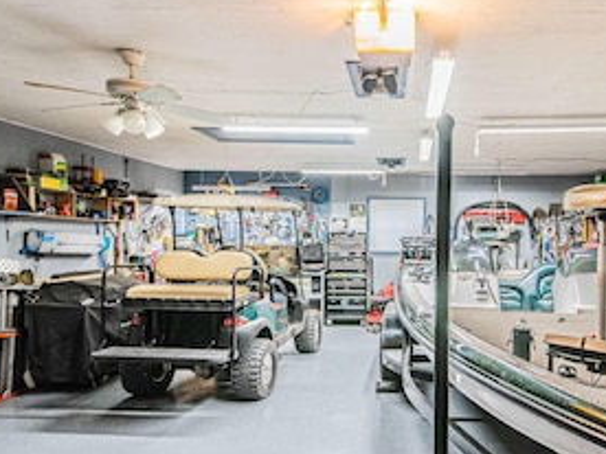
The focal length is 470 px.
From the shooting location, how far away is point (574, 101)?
143 inches

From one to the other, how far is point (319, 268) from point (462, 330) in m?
5.16

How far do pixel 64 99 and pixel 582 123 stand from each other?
4.77 metres

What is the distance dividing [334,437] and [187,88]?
286cm

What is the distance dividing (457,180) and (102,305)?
665 centimetres

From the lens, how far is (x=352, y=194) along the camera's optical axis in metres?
9.51

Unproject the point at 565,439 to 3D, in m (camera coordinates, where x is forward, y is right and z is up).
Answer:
(1.86, 1.08, -0.84)

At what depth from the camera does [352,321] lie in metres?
8.18

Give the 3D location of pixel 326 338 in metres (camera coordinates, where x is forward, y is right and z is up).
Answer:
(7.17, 0.45, -1.59)

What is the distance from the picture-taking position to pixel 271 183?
9338 millimetres

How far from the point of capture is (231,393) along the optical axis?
183 inches

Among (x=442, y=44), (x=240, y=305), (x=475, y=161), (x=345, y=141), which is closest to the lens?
(x=442, y=44)

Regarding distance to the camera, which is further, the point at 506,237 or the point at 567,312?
the point at 506,237

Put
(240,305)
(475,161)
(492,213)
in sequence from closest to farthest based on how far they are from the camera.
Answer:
(240,305)
(475,161)
(492,213)

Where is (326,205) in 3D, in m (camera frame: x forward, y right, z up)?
(9.57, 0.60, 0.52)

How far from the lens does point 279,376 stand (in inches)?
213

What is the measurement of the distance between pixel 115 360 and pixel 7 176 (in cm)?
207

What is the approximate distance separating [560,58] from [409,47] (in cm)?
127

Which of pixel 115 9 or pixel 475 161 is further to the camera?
pixel 475 161

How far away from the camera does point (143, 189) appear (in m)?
7.88

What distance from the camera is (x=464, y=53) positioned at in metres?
2.68

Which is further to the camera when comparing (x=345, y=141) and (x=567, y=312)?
(x=345, y=141)

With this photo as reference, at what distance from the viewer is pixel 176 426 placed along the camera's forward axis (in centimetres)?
411
